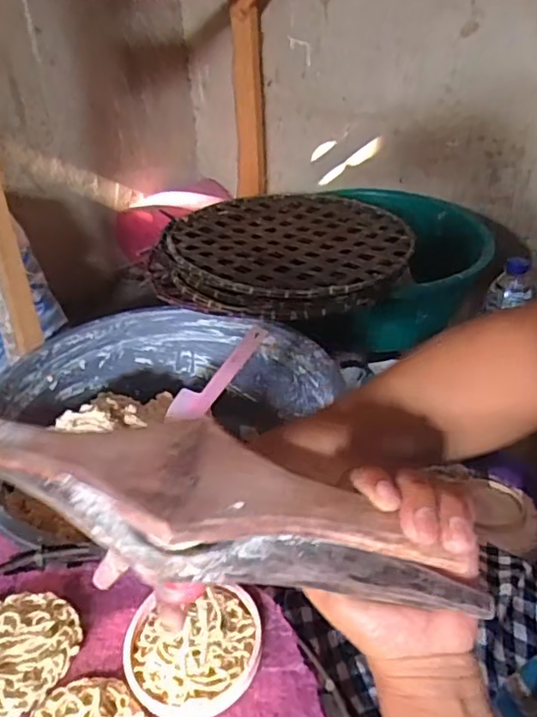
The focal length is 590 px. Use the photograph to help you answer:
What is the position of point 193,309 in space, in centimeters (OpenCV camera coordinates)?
(-10.7, -7.1, 82.9)

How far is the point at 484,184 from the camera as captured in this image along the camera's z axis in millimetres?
1096

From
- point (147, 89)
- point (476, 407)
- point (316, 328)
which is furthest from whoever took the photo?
point (147, 89)

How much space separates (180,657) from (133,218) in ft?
3.09

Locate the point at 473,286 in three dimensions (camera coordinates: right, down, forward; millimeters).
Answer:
(329, -116, 938)

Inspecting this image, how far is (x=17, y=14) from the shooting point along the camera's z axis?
0.86 m

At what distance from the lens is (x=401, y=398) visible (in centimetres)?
39.4

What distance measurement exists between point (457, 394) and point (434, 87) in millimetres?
880

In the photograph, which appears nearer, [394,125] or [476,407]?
[476,407]

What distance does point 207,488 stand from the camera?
0.27m

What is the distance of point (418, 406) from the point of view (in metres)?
0.39

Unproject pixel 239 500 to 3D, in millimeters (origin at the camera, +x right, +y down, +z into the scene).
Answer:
(-13, 63, 269)

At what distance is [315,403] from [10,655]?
44.5 cm

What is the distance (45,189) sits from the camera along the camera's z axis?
102.2cm

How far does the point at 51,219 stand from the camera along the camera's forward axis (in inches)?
41.85

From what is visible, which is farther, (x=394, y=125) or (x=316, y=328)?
(x=394, y=125)

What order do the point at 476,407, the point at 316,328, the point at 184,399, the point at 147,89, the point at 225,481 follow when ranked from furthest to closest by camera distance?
the point at 147,89
the point at 316,328
the point at 184,399
the point at 476,407
the point at 225,481

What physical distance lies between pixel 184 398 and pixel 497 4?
823mm

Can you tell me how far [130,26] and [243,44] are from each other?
22.0 cm

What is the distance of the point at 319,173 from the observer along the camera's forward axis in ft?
4.14

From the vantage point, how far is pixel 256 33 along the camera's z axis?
3.673 ft

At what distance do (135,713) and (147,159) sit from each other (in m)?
1.12
